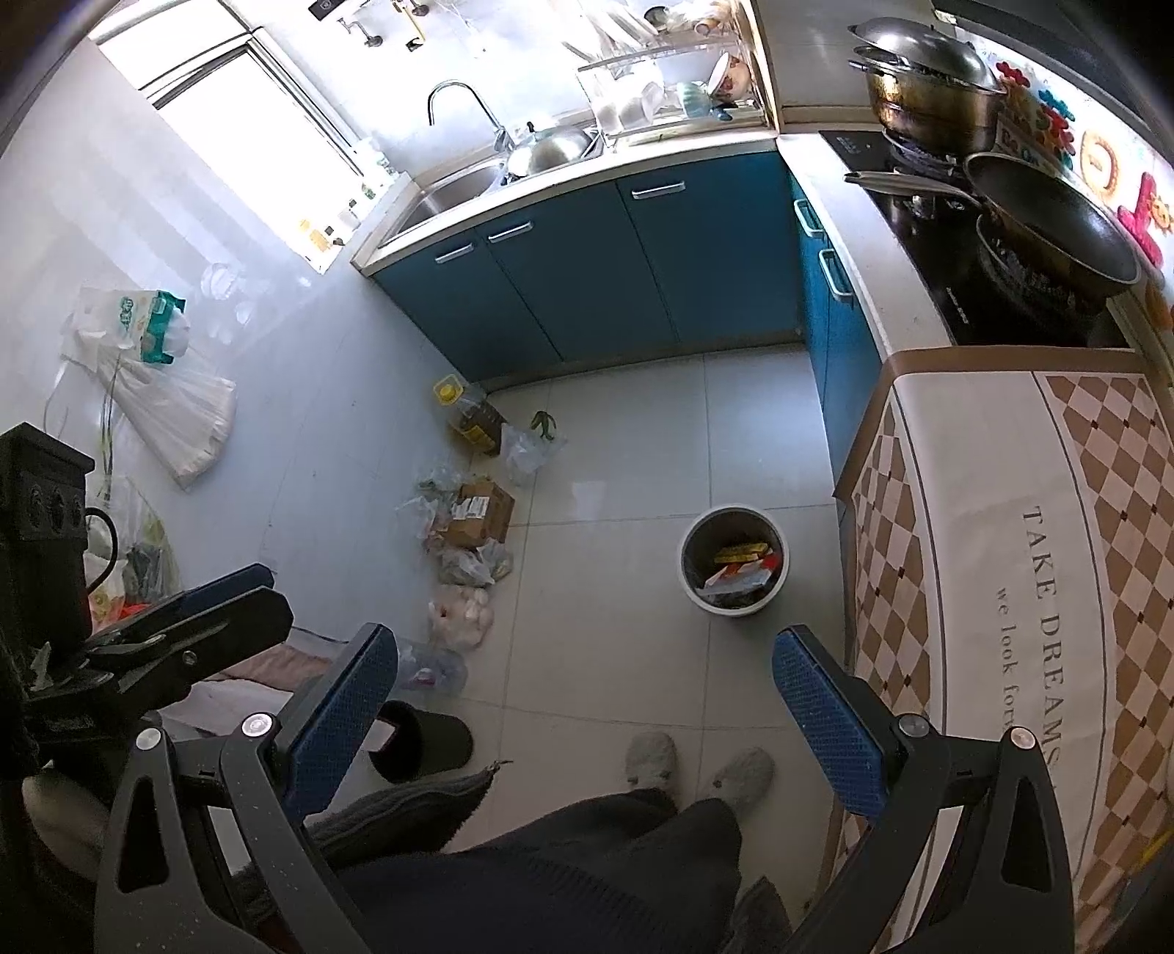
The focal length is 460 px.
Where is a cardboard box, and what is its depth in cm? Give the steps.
Pixel: (483, 511)
Opposite edges: (469, 548), (494, 482)
Span in the image = sqrt((494 - 469)^2 + (548 - 482)^2) = 71 px
Physical span ≈ 21.8 cm
Depth = focal length * physical span / span in the image = 460 * 21.8 / 71 = 141.2 cm
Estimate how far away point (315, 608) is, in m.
0.960
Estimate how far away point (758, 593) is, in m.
0.936
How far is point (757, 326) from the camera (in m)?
1.276
